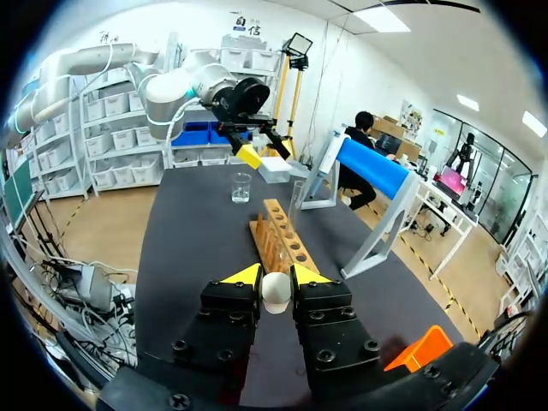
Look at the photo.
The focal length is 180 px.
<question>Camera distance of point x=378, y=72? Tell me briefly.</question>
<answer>Roughly 2.41 m from the viewpoint.</answer>
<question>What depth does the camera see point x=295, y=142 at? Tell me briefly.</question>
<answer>Maybe 2.72 m.</answer>
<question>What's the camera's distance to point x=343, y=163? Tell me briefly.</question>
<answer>0.45 m or so.</answer>
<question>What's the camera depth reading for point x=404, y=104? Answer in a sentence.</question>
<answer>I'd estimate 3.01 m.</answer>
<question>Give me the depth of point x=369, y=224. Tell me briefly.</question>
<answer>Estimated at 1.91 m.</answer>
